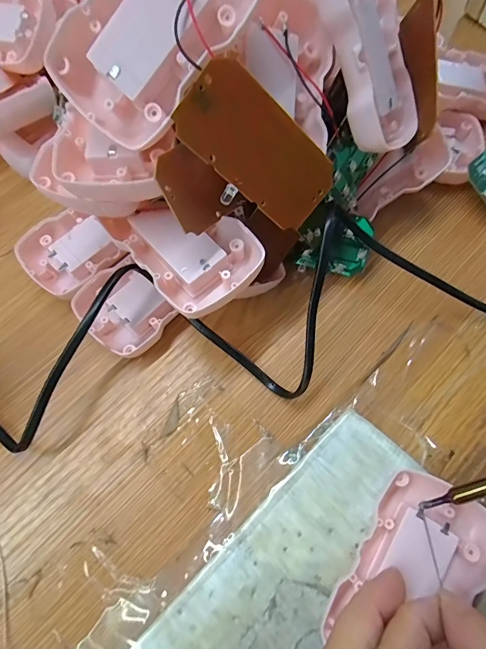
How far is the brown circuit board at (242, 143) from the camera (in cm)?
17.7
